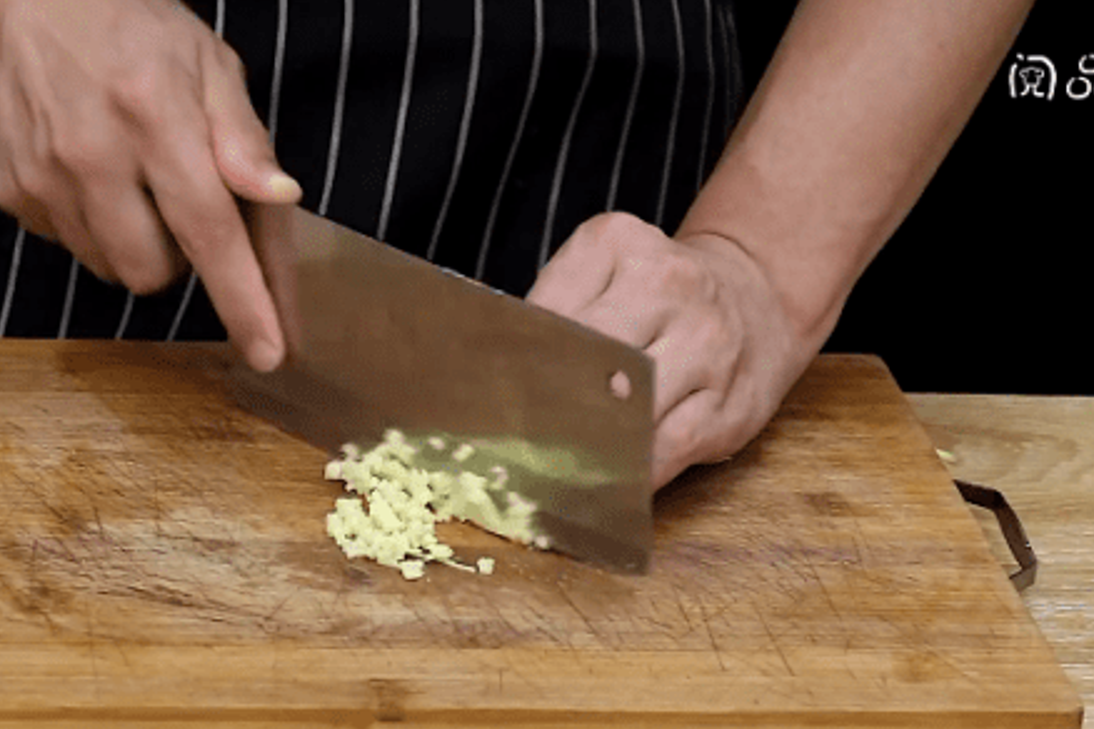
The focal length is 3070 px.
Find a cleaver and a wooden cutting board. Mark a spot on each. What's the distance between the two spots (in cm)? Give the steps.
Cleaver: pixel (455, 380), depth ≈ 128.4 cm
Wooden cutting board: pixel (328, 660), depth ≈ 116.1 cm
Difference across the image ≈ 12.1 cm
Depth difference = 128.4 − 116.1 = 12.3 cm
Distance = √(difference across the image² + depth difference²) = √(12.1² + 12.3²) = 17.3 cm
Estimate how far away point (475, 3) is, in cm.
145.3
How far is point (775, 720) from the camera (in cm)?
114.0
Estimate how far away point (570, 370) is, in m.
1.242
